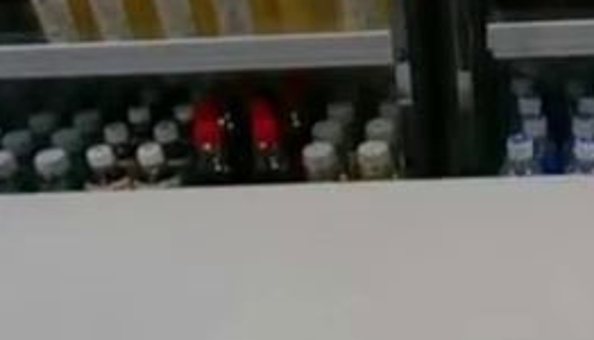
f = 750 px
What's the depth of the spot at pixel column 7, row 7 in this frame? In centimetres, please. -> Roughly 100.4 cm.
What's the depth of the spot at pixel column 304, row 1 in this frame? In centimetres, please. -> Roughly 90.1 cm.
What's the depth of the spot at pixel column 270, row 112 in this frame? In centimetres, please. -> Roughly 100.5 cm.
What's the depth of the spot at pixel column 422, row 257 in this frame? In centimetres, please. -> Roughly 32.5 cm.
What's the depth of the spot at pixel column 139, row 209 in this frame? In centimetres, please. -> Roughly 40.0 cm.
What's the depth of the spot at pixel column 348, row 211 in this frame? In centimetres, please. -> Roughly 37.0 cm.
